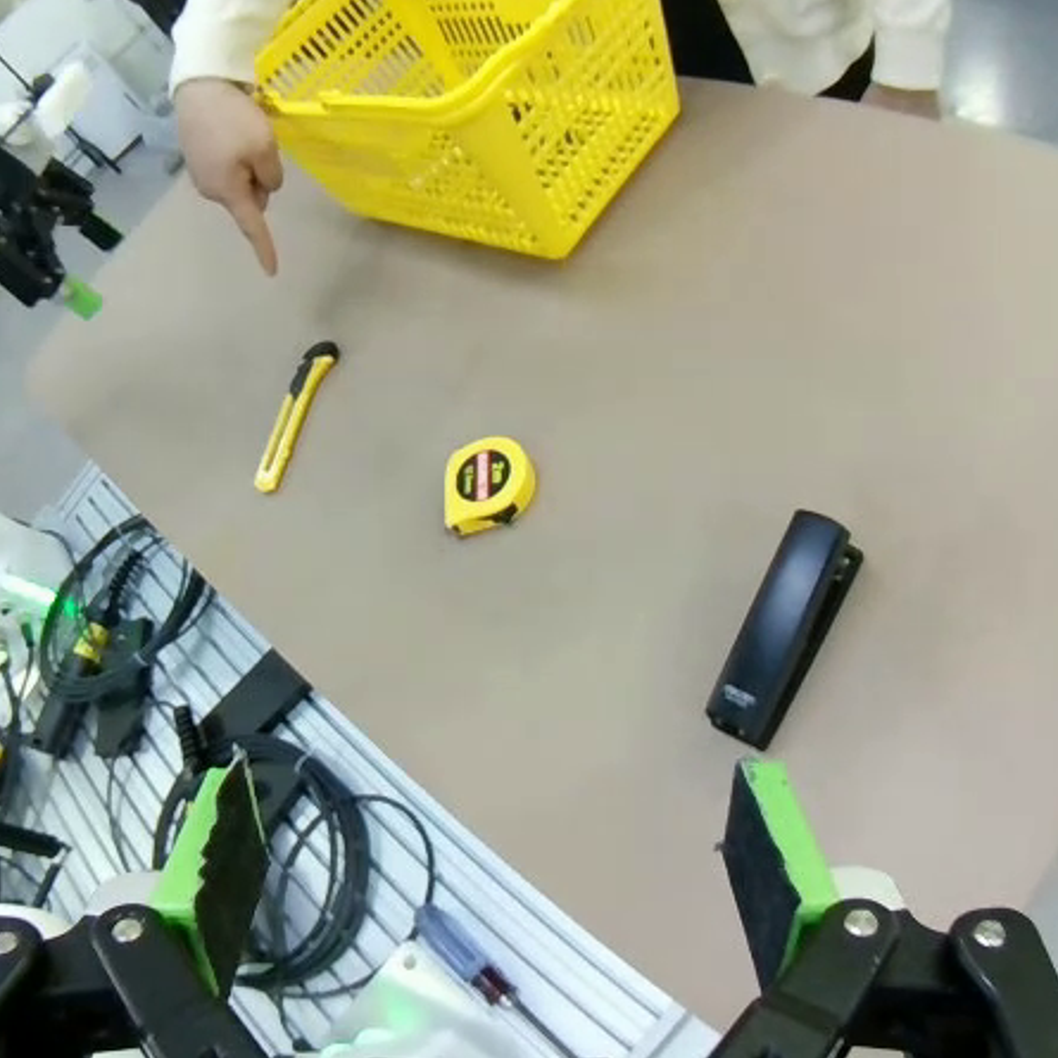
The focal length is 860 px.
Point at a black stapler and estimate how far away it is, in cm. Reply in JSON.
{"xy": [783, 626], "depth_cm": 39.0}
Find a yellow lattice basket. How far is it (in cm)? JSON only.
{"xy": [483, 77], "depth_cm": 46.9}
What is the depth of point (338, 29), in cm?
74.9
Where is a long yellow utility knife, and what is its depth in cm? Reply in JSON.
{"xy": [293, 417], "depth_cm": 68.7}
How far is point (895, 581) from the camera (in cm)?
41.6
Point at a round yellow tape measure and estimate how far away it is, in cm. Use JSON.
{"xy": [488, 483], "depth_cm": 54.4}
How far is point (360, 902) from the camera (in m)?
0.620
